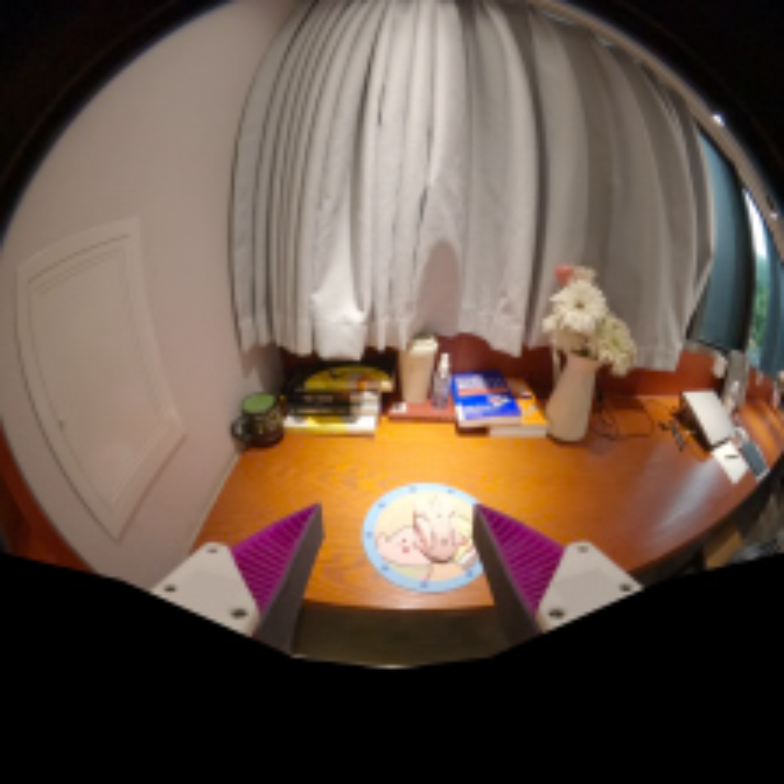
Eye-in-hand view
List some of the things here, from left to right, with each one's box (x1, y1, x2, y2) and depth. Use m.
- dark green mug: [231, 392, 284, 448]; 0.591 m
- yellow book: [284, 413, 378, 434]; 0.675 m
- yellow book: [284, 354, 396, 396]; 0.738 m
- round cartoon placemat: [364, 483, 483, 592]; 0.452 m
- clear spray bottle: [430, 354, 452, 410]; 0.690 m
- blue book: [452, 371, 522, 427]; 0.717 m
- yellow book: [486, 378, 550, 438]; 0.657 m
- white flower: [542, 315, 588, 354]; 0.538 m
- white flower vase: [546, 354, 602, 441]; 0.619 m
- white flower: [550, 280, 609, 336]; 0.483 m
- white flower: [570, 266, 595, 284]; 0.486 m
- black cable: [592, 385, 654, 441]; 0.761 m
- white flower: [595, 315, 637, 374]; 0.477 m

